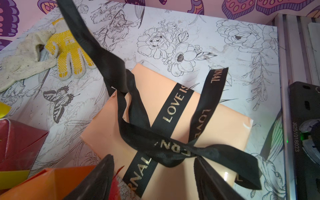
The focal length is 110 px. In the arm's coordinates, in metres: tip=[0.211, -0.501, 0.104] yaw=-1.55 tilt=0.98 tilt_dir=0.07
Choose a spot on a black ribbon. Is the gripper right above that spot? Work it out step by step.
Black ribbon: pixel (175, 107)
Going straight down, the gripper lands at: (156, 161)
Error right in the picture ≈ 0.024 m
Error up in the picture ≈ 0.057 m
Picture right, in the arm's axes = (cos(yaw), sin(yaw)) = (cos(-1.55), sin(-1.55)) = (0.021, -1.000)
Picture up, in the arm's axes = (-sin(yaw), cos(yaw)) = (1.000, 0.021)
Move = error right × picture right + error up × picture up = 0.024 × (0.021, -1.000) + 0.057 × (1.000, 0.021) = (0.058, -0.023) m
Goal = tip + move = (0.211, -0.501) + (0.058, -0.023) = (0.269, -0.524) m
Length of the move = √(0.058² + (-0.023)²) = 0.062 m
Lined up (within 0.02 m)? 0.062 ≥ 0.02, so no
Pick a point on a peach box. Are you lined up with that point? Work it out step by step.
Peach box: pixel (225, 124)
Going straight down, the gripper lands at: (156, 161)
Error right in the picture ≈ 0.076 m
Error up in the picture ≈ 0.032 m
Picture right, in the arm's axes = (cos(yaw), sin(yaw)) = (cos(-1.55), sin(-1.55)) = (0.021, -1.000)
Picture up, in the arm's axes = (-sin(yaw), cos(yaw)) = (1.000, 0.021)
Move = error right × picture right + error up × picture up = 0.076 × (0.021, -1.000) + 0.032 × (1.000, 0.021) = (0.034, -0.075) m
Goal = tip + move = (0.211, -0.501) + (0.034, -0.075) = (0.245, -0.576) m
Length of the move = √(0.034² + (-0.075)²) = 0.082 m
Lined up (within 0.02 m)? 0.082 ≥ 0.02, so no
